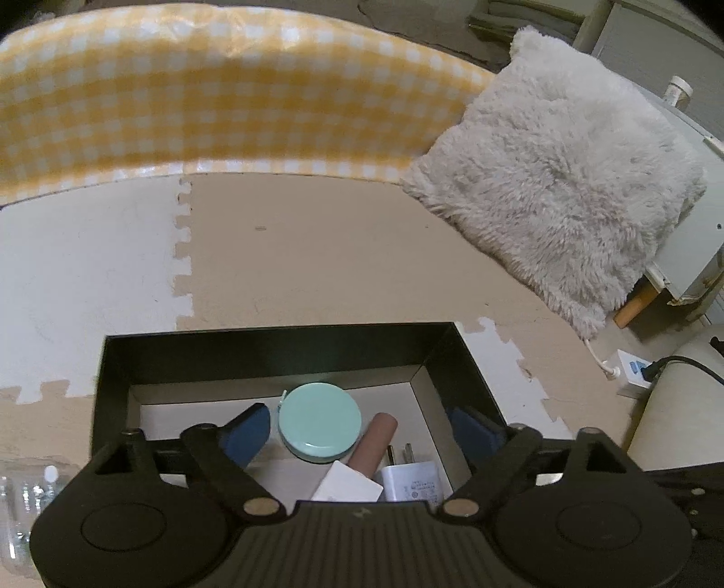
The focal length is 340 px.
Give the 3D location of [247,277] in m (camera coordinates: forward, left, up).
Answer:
(0.272, 0.095, 0.044)

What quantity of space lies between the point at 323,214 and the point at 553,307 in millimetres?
310

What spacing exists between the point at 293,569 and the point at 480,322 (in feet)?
1.03

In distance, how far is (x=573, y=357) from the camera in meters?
0.34

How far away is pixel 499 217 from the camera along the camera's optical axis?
0.38 metres

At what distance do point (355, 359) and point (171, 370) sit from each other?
106 millimetres

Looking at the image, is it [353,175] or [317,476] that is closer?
[317,476]

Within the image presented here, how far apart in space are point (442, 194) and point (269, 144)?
242 mm

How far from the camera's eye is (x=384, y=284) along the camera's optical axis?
0.32 m

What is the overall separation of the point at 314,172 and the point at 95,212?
0.952 feet

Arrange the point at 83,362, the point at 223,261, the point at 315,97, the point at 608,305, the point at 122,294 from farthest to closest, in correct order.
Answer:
the point at 608,305
the point at 315,97
the point at 223,261
the point at 122,294
the point at 83,362

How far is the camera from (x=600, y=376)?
33.9cm

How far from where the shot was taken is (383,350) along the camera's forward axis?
7.96 inches

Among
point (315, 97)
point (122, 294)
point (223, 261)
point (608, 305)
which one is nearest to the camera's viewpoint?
point (122, 294)

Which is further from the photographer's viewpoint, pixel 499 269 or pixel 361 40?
pixel 499 269

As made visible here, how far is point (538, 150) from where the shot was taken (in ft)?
1.07

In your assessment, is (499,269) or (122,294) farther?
(499,269)

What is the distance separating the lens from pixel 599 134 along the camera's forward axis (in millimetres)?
280

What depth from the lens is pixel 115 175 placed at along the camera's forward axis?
0.30 meters

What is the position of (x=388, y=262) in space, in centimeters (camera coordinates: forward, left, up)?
(34.2, -2.8, 6.9)

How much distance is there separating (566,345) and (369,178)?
35.6 centimetres

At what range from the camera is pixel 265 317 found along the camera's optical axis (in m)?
0.25

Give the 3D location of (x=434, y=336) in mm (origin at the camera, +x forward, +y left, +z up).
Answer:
(206, -46, -4)
